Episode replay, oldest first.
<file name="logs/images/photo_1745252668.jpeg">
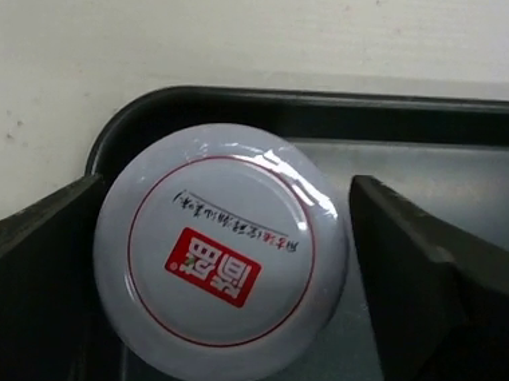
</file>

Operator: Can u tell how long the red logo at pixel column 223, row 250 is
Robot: 0.021m.
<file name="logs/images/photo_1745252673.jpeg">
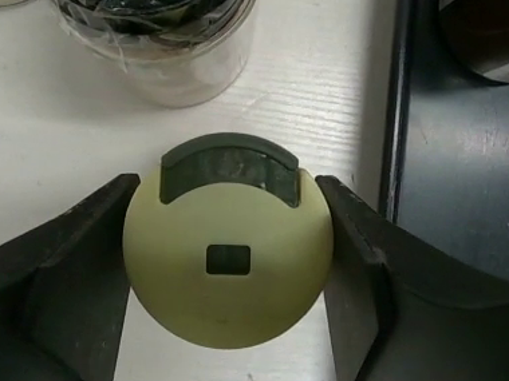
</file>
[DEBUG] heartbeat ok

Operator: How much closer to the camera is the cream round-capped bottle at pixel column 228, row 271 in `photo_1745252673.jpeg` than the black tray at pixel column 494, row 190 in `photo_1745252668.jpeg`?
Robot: 0.118m.
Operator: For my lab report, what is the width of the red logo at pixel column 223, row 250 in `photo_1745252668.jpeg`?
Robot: 0.011m.
